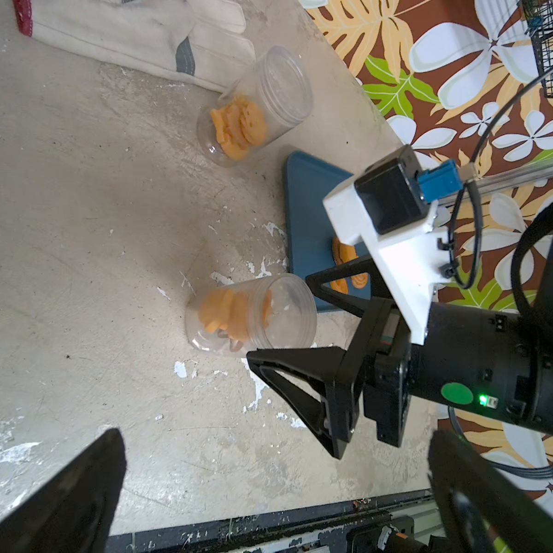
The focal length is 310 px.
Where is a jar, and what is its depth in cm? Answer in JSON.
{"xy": [266, 104], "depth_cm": 27.3}
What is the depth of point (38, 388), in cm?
22.7
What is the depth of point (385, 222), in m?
0.15
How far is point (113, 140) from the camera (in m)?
0.28
